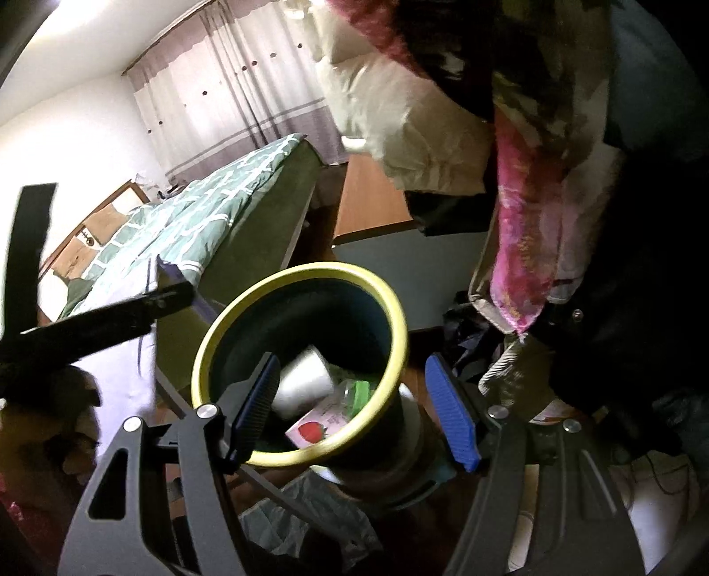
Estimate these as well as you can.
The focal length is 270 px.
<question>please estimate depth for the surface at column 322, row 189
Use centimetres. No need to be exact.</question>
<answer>231 cm.</answer>
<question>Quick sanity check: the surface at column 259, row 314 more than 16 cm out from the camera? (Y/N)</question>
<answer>Y</answer>
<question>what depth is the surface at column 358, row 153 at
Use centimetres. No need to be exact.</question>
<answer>30 cm from the camera.</answer>
